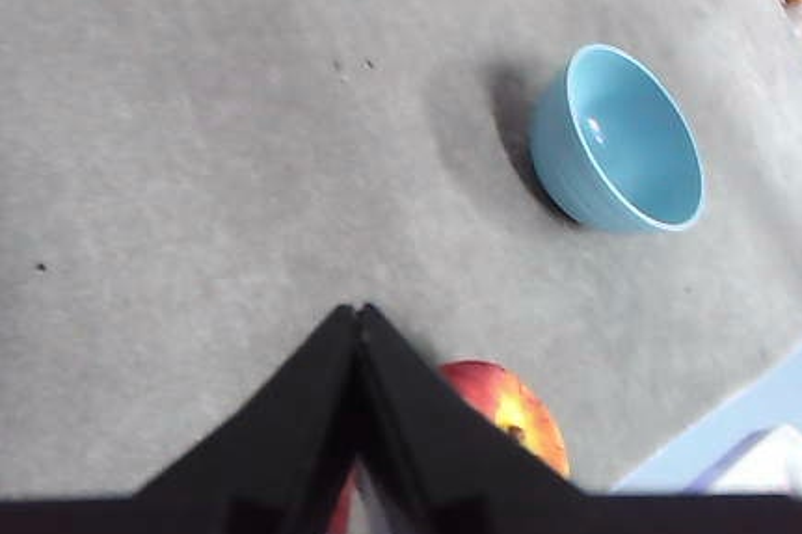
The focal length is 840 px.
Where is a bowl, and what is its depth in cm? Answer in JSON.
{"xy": [614, 159], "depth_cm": 55.0}
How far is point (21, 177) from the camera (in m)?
0.319
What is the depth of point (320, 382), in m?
0.102
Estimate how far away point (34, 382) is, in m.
0.291
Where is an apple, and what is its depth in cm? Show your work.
Location: (495, 391)
Edge pixels: (457, 362), (565, 448)
Apparent size = sqrt((565 - 457)^2 + (448 - 362)^2) = 138 px
Actual size: about 5.6 cm
Depth = focal length * actual size / apparent size = 840 * 5.6 / 138 = 34.1 cm
